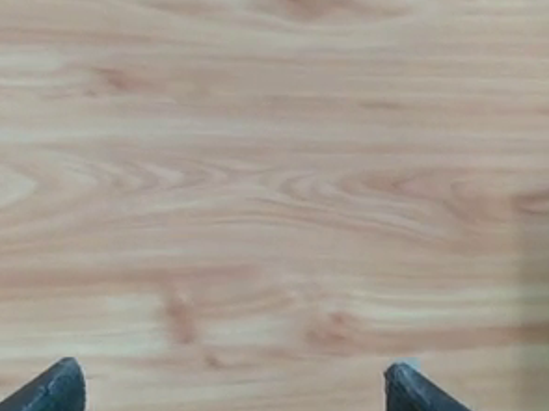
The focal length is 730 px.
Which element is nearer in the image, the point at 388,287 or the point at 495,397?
the point at 495,397

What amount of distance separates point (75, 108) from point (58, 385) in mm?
368

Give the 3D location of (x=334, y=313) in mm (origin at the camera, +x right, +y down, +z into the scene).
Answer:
(34, 63, 418)

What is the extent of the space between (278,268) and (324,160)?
0.089 meters

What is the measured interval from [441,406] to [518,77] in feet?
1.556

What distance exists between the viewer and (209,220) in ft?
1.444

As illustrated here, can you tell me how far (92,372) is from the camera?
14.74 inches

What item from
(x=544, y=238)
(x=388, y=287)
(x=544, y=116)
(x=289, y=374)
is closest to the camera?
(x=289, y=374)

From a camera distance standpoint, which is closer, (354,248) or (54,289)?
(54,289)

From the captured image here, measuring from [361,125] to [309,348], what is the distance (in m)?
0.171

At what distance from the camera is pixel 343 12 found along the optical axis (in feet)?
1.846

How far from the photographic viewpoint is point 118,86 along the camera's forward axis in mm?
487

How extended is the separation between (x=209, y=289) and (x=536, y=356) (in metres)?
0.195

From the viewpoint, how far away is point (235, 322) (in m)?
0.405

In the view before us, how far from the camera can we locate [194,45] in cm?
51.9

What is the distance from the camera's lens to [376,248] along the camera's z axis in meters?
0.448

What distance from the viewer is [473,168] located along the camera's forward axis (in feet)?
1.629

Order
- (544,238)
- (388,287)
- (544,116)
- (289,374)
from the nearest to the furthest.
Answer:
(289,374) → (388,287) → (544,238) → (544,116)

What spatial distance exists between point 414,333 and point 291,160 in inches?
5.37

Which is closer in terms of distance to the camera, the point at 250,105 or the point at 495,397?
the point at 495,397

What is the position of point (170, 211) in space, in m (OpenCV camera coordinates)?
(-0.063, 0.004, 0.440)

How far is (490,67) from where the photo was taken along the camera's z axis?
554 millimetres

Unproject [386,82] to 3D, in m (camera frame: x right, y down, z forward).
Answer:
(0.078, -0.085, 0.528)
